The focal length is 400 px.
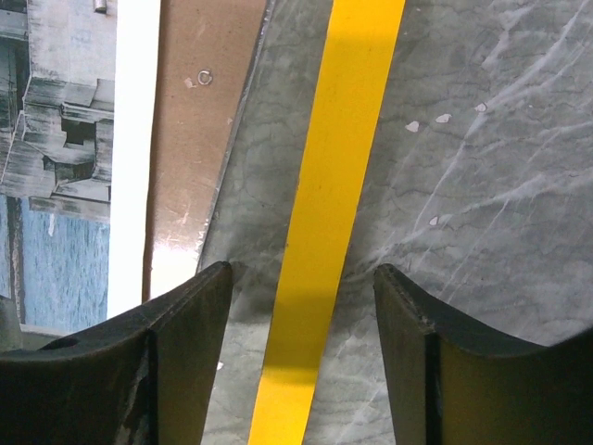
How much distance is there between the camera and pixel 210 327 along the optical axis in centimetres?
12.0

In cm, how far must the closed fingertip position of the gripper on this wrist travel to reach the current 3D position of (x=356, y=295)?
2.4

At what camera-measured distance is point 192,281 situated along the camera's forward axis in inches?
4.75

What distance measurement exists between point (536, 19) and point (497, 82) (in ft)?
0.08

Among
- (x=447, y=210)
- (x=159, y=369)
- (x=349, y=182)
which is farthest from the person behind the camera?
(x=447, y=210)

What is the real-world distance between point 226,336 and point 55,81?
10.9 centimetres

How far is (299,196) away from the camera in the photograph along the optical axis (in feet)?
0.42

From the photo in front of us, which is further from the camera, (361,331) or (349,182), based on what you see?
(361,331)

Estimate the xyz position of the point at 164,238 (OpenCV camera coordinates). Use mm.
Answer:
(-48, 6, 150)

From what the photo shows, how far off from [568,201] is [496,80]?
5.3cm

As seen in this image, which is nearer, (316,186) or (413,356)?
(413,356)

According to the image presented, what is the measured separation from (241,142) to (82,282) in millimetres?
80

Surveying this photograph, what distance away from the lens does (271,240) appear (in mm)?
151

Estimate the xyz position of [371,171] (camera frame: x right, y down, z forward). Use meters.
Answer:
(0.027, -0.018, 0.143)

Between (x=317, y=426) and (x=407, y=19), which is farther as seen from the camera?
(x=317, y=426)

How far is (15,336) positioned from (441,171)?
0.17 m

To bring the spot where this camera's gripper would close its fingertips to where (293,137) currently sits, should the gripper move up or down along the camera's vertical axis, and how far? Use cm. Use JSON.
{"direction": "up", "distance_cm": 4.8}

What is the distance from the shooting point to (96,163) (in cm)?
14.2

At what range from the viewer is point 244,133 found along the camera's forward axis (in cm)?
14.2

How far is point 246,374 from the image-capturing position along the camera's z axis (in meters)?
0.17

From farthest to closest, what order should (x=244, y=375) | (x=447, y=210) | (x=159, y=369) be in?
(x=244, y=375)
(x=447, y=210)
(x=159, y=369)

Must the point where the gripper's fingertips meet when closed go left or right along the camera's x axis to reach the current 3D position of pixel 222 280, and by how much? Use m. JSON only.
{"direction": "left", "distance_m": 0.027}

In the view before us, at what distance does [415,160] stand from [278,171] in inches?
1.94

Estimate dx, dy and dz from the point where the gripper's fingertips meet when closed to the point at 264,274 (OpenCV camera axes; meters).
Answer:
(-0.015, 0.002, 0.006)

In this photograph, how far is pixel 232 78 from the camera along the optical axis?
0.444ft

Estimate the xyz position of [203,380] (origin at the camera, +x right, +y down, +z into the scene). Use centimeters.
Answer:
(-2.5, 4.3, 11.2)

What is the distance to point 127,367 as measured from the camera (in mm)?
69
